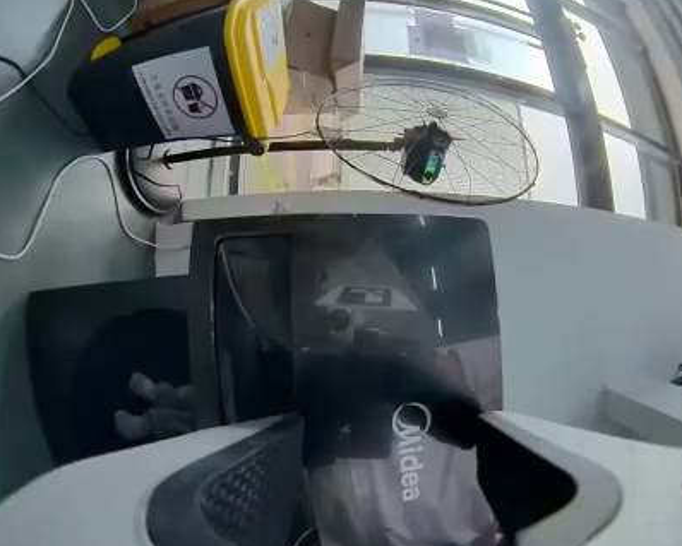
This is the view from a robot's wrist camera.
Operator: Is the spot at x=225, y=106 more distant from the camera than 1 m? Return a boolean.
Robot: false
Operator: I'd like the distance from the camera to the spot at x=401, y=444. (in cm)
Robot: 9.5 cm
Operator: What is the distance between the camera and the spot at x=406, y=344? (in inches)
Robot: 4.1 in
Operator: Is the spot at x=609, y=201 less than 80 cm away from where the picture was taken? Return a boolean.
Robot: false
